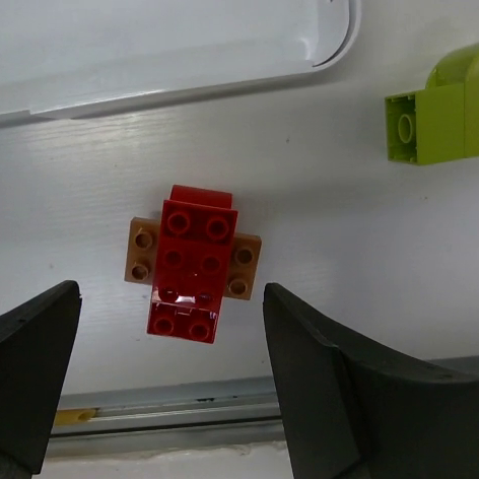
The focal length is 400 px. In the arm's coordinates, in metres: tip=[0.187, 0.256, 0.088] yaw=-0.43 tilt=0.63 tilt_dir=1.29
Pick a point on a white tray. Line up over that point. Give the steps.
White tray: at (156, 96)
Spot straight below the gripper: (180, 266)
Error right in the image ≈ -0.016 m
Error up in the image ≈ 0.075 m
Image right, in the arm's axes = (cos(yaw), sin(yaw)) = (cos(-0.43), sin(-0.43)) = (0.909, -0.417)
Image up, in the arm's axes = (-sin(yaw), cos(yaw)) = (0.417, 0.909)
Move = error right · image right + error up · image up = -0.016 · (0.909, -0.417) + 0.075 · (0.417, 0.909) = (0.017, 0.075) m
New position = tip + move = (0.187, 0.256) + (0.017, 0.075) = (0.204, 0.331) m
Distance to move = √(0.017² + 0.075²) = 0.077 m
Already lined up (within 0.02 m)? 0.077 ≥ 0.02, so no
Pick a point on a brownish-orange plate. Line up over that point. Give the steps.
Brownish-orange plate: at (142, 254)
Spot straight below the gripper: (180, 266)
Error right in the image ≈ -0.020 m
Error up in the image ≈ 0.001 m
Image right, in the arm's axes = (cos(yaw), sin(yaw)) = (cos(-0.43), sin(-0.43)) = (0.909, -0.417)
Image up, in the arm's axes = (-sin(yaw), cos(yaw)) = (0.417, 0.909)
Move = error right · image right + error up · image up = -0.020 · (0.909, -0.417) + 0.001 · (0.417, 0.909) = (-0.018, 0.009) m
New position = tip + move = (0.187, 0.256) + (-0.018, 0.009) = (0.169, 0.265) m
Distance to move = √((-0.018)² + 0.009²) = 0.02012 m
Already lined up (within 0.02 m)? 0.02012 ≥ 0.02, so no
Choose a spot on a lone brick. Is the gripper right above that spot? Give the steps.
Lone brick: at (447, 107)
Spot straight below the gripper: (180, 266)
Error right in the image ≈ 0.111 m
Error up in the image ≈ 0.070 m
Image right, in the arm's axes = (cos(yaw), sin(yaw)) = (cos(-0.43), sin(-0.43)) = (0.909, -0.417)
Image up, in the arm's axes = (-sin(yaw), cos(yaw)) = (0.417, 0.909)
Move = error right · image right + error up · image up = 0.111 · (0.909, -0.417) + 0.070 · (0.417, 0.909) = (0.130, 0.017) m
New position = tip + move = (0.187, 0.256) + (0.130, 0.017) = (0.317, 0.273) m
Distance to move = √(0.130² + 0.017²) = 0.131 m
Lined up (within 0.02 m)? 0.131 ≥ 0.02, so no
